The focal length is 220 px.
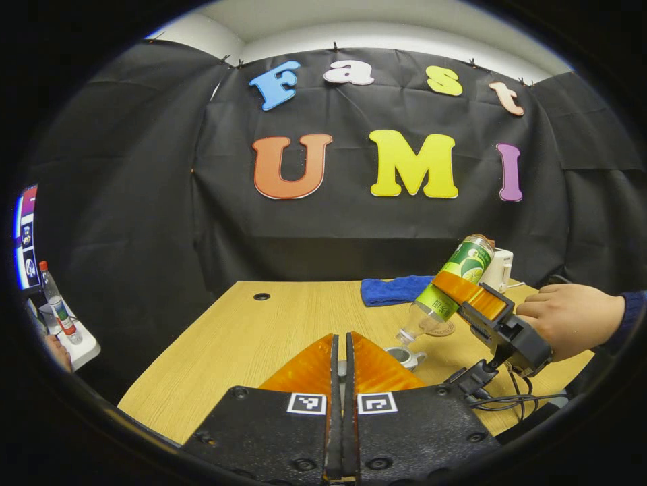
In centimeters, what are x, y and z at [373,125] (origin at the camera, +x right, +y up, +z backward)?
(18.3, 52.0, -70.6)

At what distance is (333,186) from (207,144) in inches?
23.36

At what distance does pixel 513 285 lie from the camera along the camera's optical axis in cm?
55.4

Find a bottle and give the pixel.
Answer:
[54, 304]

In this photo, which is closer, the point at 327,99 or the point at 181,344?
the point at 181,344

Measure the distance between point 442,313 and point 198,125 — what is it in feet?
3.665

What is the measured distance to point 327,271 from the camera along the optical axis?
30.55 inches

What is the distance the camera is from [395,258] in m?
0.741

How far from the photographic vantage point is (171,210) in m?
0.664

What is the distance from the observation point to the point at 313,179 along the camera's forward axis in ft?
2.473

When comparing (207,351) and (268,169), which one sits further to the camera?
(268,169)

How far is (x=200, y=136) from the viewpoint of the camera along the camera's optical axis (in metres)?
0.735

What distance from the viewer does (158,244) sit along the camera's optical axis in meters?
0.613

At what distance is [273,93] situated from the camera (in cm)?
74.3

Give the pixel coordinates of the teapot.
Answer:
[404, 356]

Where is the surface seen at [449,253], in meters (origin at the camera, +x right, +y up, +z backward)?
(0.472, -0.043, -0.714)

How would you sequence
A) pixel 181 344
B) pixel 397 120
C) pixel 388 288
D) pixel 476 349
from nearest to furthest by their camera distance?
pixel 476 349, pixel 181 344, pixel 388 288, pixel 397 120

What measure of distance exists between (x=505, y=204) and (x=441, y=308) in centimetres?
77.8

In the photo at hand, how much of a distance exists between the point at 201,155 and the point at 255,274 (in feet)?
2.035

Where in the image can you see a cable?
(503,401)
